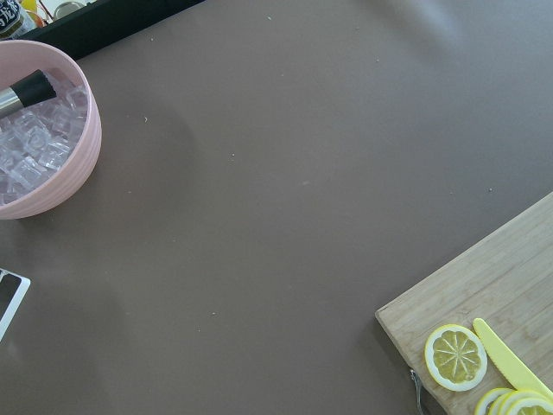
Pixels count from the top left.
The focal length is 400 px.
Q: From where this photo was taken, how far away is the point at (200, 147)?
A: about 49 cm
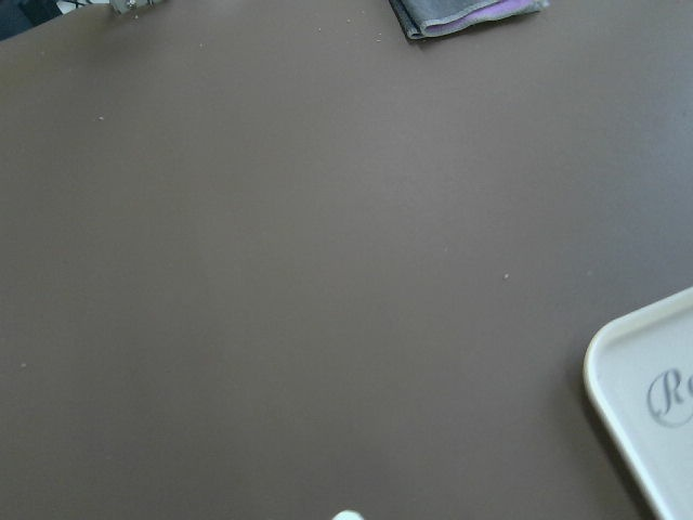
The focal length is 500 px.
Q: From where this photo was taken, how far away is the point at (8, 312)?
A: about 36 cm
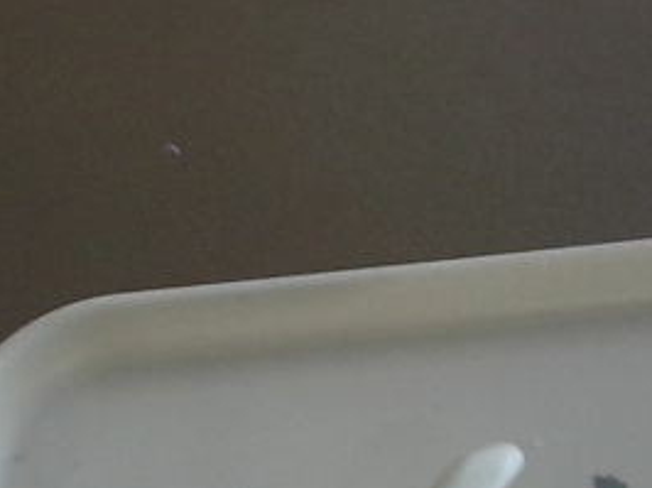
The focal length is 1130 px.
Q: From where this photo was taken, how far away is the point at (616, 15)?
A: about 23 cm
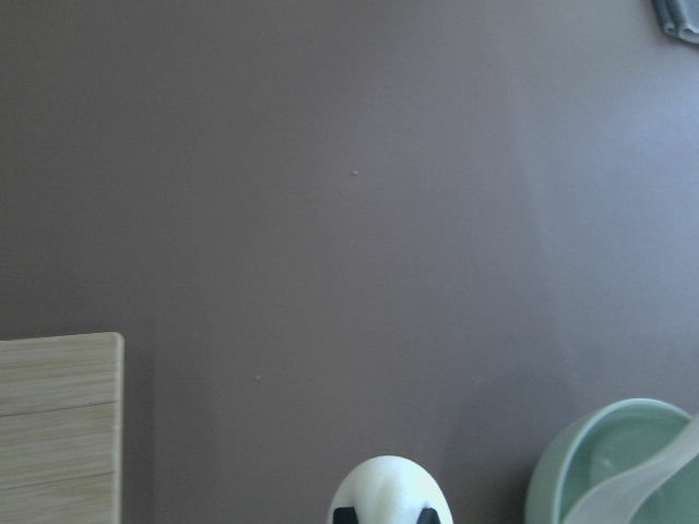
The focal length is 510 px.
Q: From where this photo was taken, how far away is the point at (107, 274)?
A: about 27 cm
